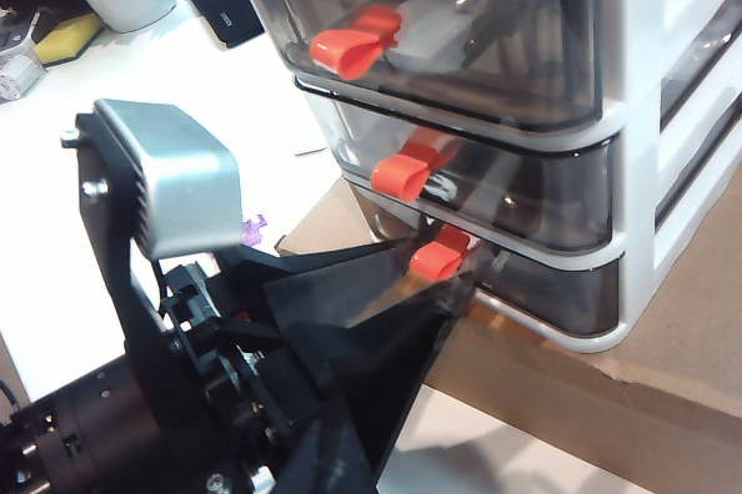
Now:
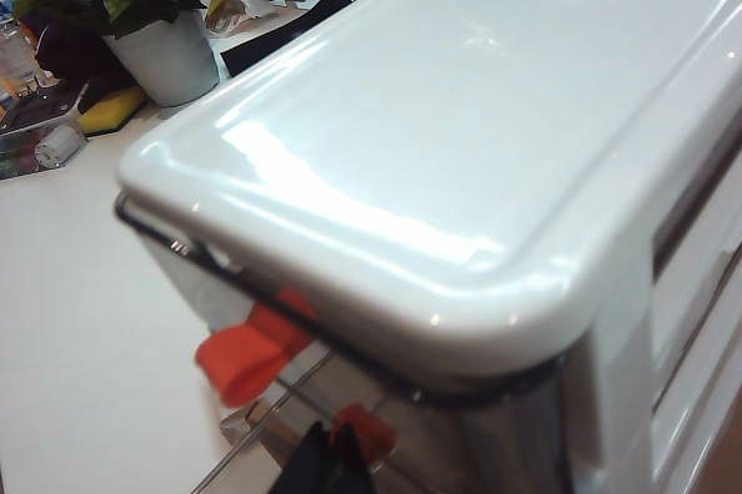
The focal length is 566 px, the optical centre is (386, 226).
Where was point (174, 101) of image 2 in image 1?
[132, 26]
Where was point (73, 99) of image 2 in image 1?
[25, 29]
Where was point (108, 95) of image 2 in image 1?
[61, 24]
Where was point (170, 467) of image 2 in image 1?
hidden
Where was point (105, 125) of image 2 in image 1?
[63, 54]
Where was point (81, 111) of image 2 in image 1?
[36, 41]
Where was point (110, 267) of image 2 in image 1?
hidden
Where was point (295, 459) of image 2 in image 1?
on the gripper
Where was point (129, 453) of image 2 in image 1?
hidden
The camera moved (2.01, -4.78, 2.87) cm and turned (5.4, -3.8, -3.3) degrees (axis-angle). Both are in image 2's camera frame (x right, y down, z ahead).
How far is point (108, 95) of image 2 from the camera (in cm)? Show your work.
Same point in image 1: (61, 24)
Lens distortion: small
Corrected for the turn = (61, 24) rotated by (-5.4, 3.8, 3.3) degrees = (127, 72)
Shift in y = 72 - 95 = -23 px
Pixels from centre = 72 - 226 = -154 px
Depth = (focal length * move down - pixels from centre * move ahead) / shift = (566 * (-4.78) - (-154) * 2.87) / (-23) = (-2705.48 - (-441.98)) / (-23) = -2263.5 / (-23) = 98.4 cm
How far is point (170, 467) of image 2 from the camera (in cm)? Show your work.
Same point in image 1: hidden, so can't triangulate
Depth ≈ 38.0 cm
